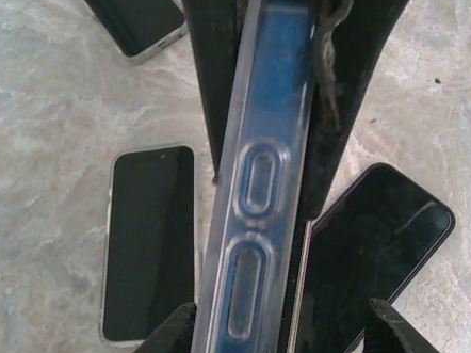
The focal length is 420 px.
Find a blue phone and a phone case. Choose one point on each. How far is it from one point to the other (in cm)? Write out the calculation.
Blue phone: pixel (281, 70), depth ≈ 5.7 cm
Phone case: pixel (248, 190), depth ≈ 5.6 cm
Gap in the image plane ≈ 1.7 cm
Depth gap = 5.7 - 5.6 = 0.1 cm
Straight-line distance = sqrt(gap in the image plane^2 + depth gap^2) = sqrt(1.7^2 + 0.1^2) = 1.7 cm
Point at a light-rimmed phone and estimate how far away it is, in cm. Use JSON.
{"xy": [128, 0], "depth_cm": 41.1}
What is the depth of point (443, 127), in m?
0.33
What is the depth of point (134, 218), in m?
0.32
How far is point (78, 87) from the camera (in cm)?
39.3
